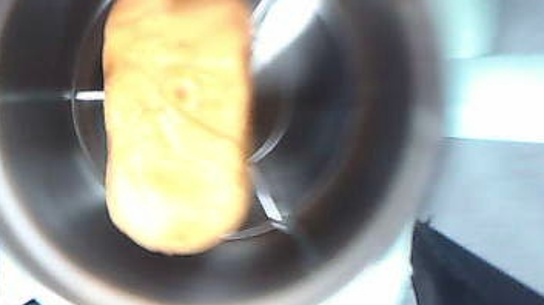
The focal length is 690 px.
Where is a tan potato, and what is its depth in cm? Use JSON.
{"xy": [176, 51], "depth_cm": 21.6}
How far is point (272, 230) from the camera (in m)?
0.233
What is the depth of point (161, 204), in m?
0.212
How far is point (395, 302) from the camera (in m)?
0.283
